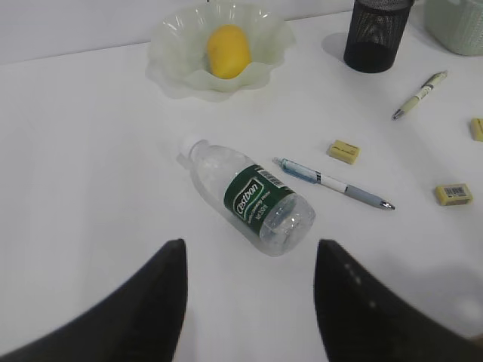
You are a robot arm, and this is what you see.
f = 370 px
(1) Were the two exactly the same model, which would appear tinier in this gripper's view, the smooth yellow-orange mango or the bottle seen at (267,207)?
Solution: the smooth yellow-orange mango
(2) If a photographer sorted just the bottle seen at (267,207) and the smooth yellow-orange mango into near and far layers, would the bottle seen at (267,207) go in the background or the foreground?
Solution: the foreground
